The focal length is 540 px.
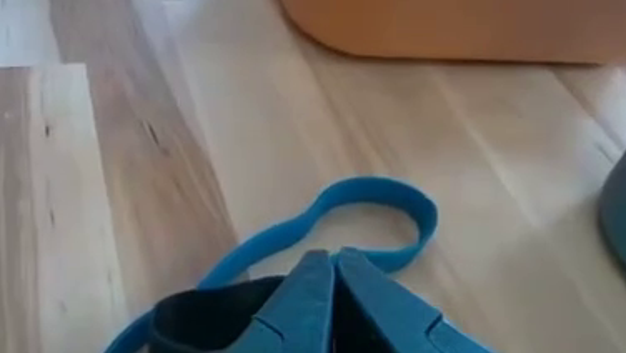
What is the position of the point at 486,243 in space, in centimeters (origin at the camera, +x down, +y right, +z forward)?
(2.9, 7.4, 23.5)

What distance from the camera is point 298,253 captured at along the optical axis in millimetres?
206

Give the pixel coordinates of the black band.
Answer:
(202, 322)

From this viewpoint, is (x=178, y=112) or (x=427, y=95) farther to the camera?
(x=427, y=95)

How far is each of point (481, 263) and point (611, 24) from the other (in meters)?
0.17

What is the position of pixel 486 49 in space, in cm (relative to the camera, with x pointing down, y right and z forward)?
(-7.0, 9.6, 30.4)

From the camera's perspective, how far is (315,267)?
0.306 feet

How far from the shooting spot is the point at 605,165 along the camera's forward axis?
0.949ft

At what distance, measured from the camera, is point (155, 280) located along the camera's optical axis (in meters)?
0.18

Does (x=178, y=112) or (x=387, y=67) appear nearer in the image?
(x=178, y=112)

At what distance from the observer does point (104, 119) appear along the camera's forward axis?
225 mm

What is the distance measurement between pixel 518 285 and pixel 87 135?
188mm

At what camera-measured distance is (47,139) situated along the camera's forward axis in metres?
0.21

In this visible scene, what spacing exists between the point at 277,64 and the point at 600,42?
19.2 cm

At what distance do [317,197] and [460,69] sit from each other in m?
0.15

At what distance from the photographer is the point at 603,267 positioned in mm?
243

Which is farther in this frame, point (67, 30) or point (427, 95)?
point (427, 95)

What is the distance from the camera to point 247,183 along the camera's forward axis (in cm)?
22.3
